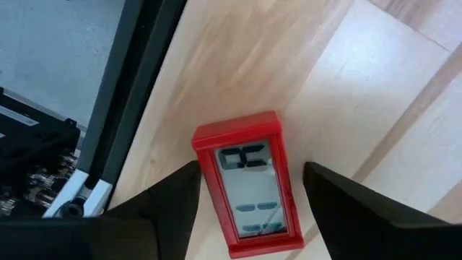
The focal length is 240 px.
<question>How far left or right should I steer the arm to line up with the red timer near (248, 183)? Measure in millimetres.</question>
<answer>4 mm left</answer>
